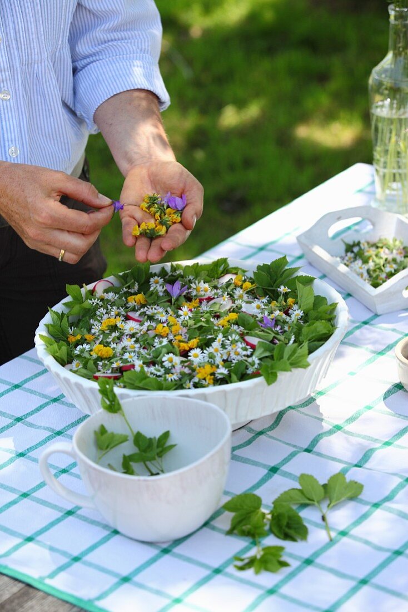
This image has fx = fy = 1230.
Find the distance between the white oval serving dish at pixel (220, 396) and the camera. -> 118.1 centimeters
